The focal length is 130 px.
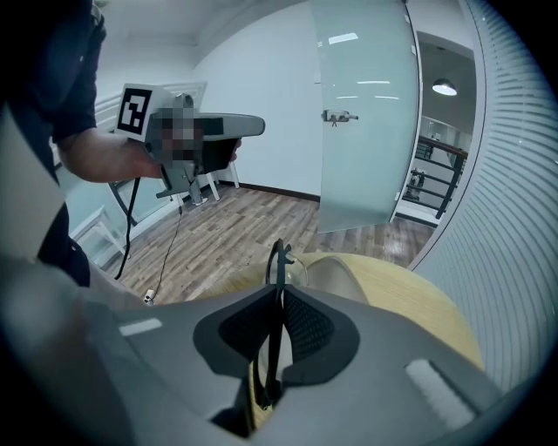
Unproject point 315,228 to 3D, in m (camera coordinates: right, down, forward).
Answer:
(0.353, 0.084, 1.329)

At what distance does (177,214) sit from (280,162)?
189.2cm

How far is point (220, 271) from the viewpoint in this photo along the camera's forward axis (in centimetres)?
102.7

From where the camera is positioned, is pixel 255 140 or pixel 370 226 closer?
pixel 370 226

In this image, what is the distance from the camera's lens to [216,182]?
280.5 cm

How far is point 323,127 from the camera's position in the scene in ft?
2.281

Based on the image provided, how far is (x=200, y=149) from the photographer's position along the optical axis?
159mm

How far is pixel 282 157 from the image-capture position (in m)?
1.631

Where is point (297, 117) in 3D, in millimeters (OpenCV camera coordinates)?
(184, -1141, 1220)

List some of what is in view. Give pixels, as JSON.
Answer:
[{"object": "glasses", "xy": [279, 255]}]

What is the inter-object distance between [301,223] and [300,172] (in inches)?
27.03

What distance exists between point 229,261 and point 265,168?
1423mm

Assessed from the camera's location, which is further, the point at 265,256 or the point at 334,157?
the point at 265,256

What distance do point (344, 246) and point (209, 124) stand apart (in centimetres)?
122.8

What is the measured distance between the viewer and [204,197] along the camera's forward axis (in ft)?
7.540

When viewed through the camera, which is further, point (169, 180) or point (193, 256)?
point (193, 256)

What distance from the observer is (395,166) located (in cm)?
86.3

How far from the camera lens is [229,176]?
2.484m
